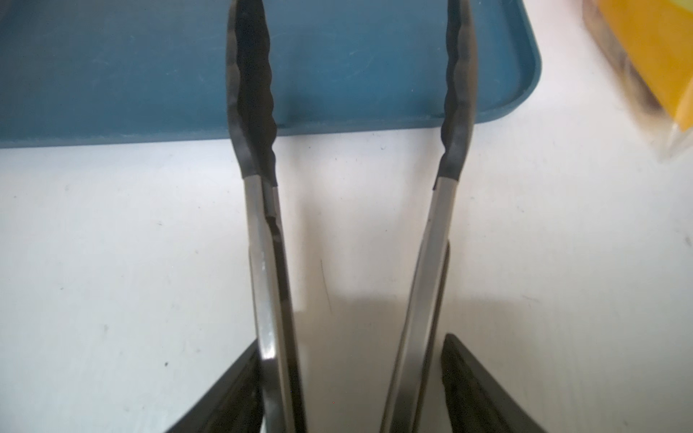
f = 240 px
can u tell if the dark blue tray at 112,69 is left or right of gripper Left, I think.
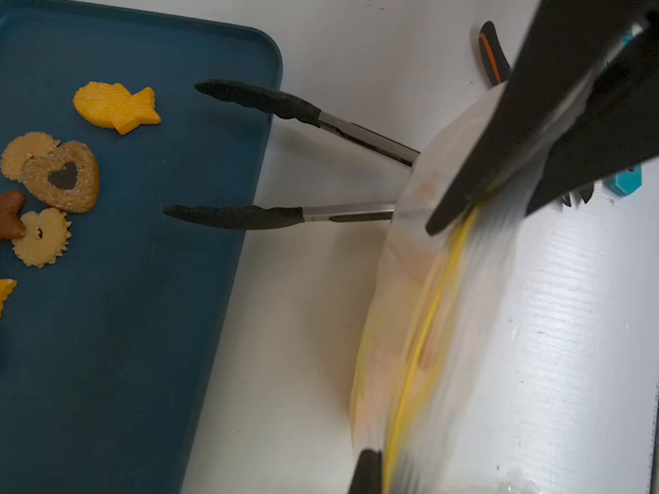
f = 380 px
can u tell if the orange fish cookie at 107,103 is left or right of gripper Left, I think.
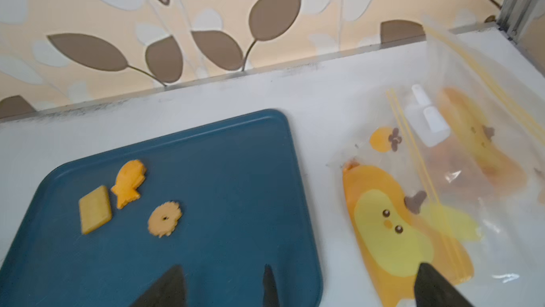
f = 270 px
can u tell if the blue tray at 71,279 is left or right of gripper Left, I think.
